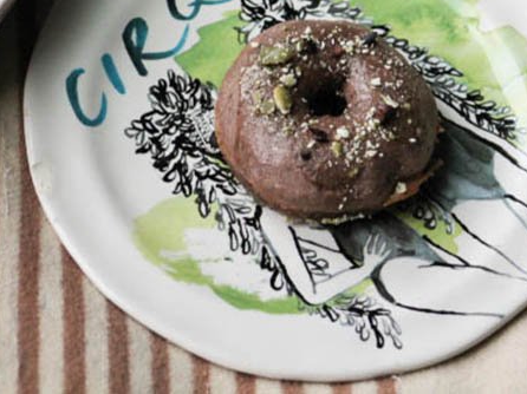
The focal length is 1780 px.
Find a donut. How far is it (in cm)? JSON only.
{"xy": [326, 122], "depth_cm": 61.7}
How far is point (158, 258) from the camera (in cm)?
62.3
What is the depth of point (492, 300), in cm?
61.5
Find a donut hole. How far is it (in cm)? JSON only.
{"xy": [329, 99], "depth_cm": 63.7}
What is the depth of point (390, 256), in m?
0.625
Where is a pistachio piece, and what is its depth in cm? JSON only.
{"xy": [275, 54], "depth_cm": 62.2}
